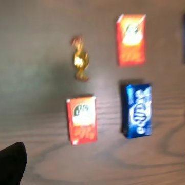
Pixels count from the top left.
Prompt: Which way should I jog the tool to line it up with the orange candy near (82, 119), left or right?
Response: left

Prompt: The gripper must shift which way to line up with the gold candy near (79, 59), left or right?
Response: left

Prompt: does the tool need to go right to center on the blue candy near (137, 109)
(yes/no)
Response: yes

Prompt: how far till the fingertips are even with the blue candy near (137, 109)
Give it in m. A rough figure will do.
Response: 0.13m

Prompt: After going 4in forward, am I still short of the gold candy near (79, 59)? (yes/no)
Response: yes

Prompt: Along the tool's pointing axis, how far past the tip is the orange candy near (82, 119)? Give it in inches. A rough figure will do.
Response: 4in

